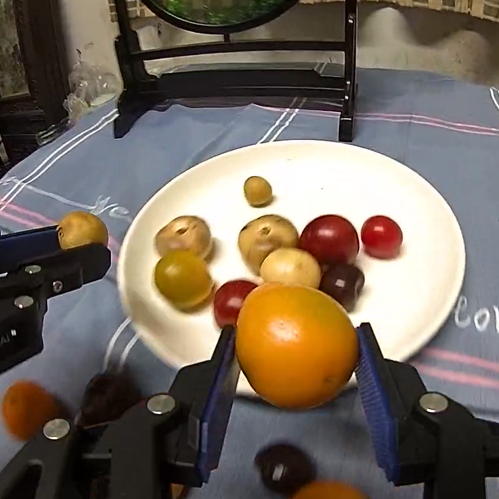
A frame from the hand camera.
Query: Turn the picture a quarter turn clockwise: would the small red tomato at (x=382, y=237) be above or below the orange at (x=295, y=346)?
Result: Below
Query: In the horizontal range covered by the small red tomato at (x=382, y=237) and the orange at (x=295, y=346), is the small red tomato at (x=382, y=237) at the right or left end?
Result: Right
